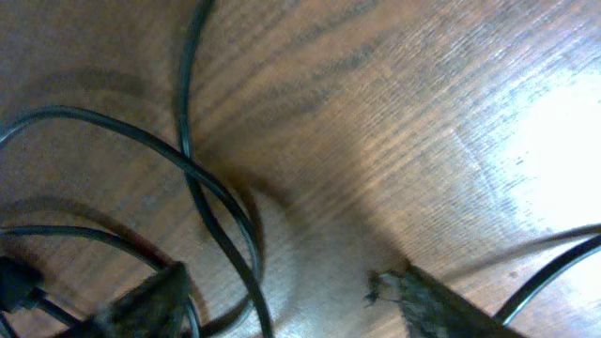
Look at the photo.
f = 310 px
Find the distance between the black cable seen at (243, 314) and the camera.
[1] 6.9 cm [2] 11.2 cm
[2]
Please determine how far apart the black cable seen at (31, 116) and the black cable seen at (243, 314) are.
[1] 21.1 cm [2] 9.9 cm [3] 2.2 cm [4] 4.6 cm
[2]
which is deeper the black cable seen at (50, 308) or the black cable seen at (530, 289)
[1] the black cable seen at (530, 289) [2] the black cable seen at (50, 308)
[2]
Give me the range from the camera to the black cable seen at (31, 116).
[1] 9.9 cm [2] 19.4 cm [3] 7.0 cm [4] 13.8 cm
[1]
